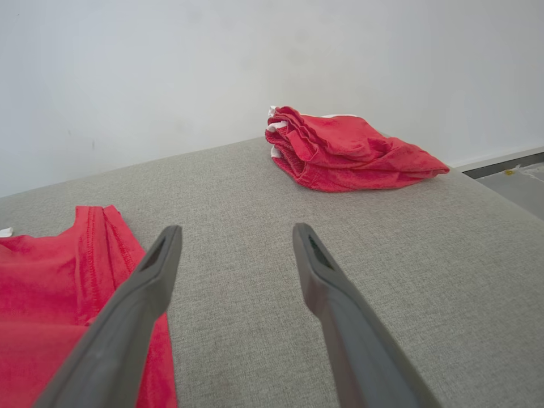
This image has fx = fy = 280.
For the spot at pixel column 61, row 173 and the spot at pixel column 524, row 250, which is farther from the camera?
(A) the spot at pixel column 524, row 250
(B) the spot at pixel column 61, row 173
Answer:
(B) the spot at pixel column 61, row 173
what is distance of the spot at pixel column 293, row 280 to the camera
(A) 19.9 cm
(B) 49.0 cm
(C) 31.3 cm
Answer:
(A) 19.9 cm
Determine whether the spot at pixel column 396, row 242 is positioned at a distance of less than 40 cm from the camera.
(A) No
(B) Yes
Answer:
(B) Yes
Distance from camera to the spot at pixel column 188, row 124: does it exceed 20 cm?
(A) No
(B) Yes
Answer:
(B) Yes
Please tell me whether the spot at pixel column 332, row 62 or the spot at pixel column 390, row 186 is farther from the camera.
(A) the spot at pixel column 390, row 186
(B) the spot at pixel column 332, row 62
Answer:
(B) the spot at pixel column 332, row 62
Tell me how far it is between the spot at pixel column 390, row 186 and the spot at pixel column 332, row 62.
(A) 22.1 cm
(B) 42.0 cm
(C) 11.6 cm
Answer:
(B) 42.0 cm
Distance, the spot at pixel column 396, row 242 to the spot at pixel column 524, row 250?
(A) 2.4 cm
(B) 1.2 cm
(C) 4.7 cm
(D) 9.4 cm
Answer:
(D) 9.4 cm
